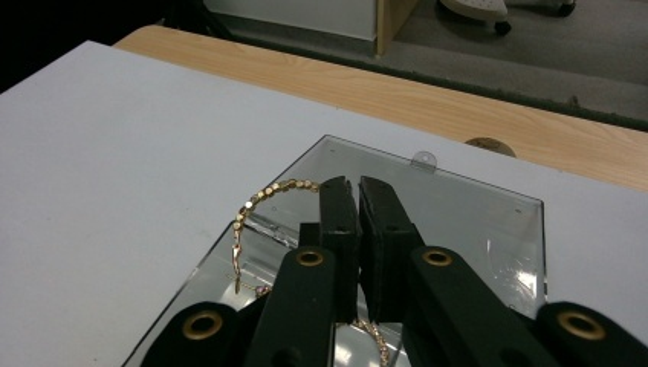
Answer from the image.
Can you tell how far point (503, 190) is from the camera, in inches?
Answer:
10.1 in.
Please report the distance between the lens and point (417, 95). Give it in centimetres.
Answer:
37.2 cm.
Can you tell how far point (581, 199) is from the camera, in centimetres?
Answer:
24.9 cm.
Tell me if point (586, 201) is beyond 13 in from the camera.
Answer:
Nope.
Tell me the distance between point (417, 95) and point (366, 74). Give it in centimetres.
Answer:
7.2 cm.
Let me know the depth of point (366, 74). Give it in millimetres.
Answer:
404 mm.
